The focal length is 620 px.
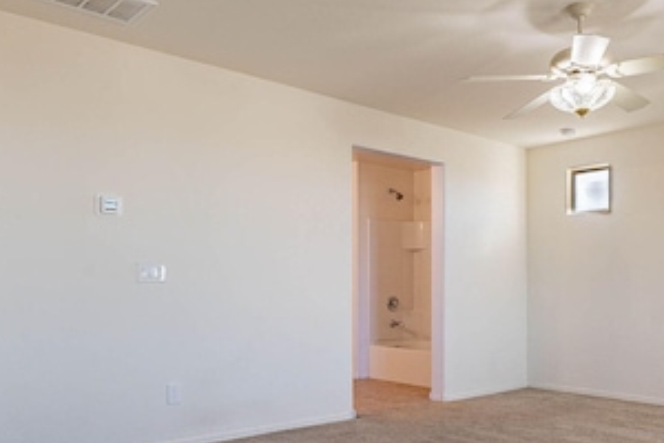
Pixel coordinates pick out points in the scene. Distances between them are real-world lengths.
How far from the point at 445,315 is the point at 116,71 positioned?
3.43m

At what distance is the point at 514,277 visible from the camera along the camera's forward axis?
6484 mm

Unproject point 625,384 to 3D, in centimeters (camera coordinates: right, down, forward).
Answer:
(284, 157, 557)

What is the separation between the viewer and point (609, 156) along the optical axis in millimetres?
5941

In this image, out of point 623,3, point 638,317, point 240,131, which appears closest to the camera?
point 623,3

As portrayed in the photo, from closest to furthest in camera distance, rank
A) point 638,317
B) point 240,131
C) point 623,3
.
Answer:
point 623,3 < point 240,131 < point 638,317

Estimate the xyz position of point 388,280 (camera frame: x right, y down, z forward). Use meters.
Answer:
(0.79, 0.81, 8.28)

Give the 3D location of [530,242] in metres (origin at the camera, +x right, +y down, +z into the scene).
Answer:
(2.19, 0.24, 6.62)

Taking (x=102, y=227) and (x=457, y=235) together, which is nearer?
(x=102, y=227)

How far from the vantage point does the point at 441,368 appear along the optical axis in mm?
5793

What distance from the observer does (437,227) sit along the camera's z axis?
596 cm

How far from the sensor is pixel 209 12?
3.72m

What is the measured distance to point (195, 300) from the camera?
4.34m

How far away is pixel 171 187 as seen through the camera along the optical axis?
4320mm

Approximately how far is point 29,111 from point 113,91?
50 cm

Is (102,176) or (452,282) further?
(452,282)

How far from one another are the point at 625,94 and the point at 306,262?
255 centimetres

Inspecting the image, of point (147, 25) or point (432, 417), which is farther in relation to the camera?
point (432, 417)

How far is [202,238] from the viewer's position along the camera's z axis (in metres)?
4.41

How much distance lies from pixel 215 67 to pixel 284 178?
88cm

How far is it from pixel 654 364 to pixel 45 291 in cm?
495

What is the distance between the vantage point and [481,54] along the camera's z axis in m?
4.11

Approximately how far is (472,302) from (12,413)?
4008 mm
